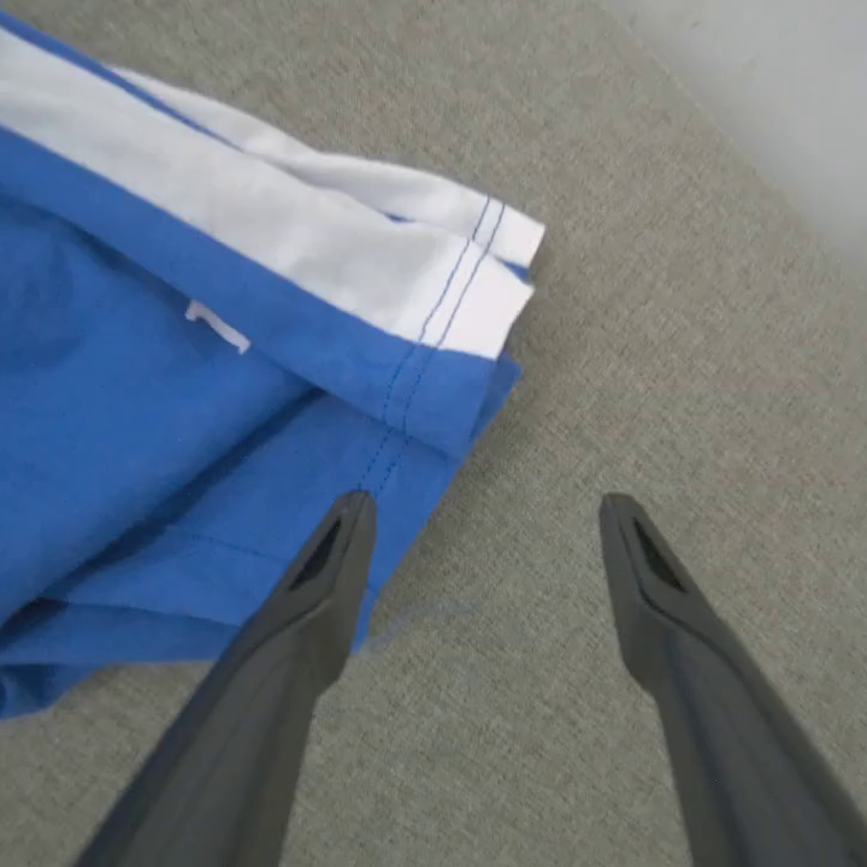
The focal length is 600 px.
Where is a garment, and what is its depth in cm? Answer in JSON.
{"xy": [112, 326], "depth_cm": 14.0}
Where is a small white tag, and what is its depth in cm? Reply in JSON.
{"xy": [198, 311], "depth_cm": 14.3}
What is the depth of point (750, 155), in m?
0.336
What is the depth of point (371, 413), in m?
0.140
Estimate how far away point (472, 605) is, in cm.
16.6
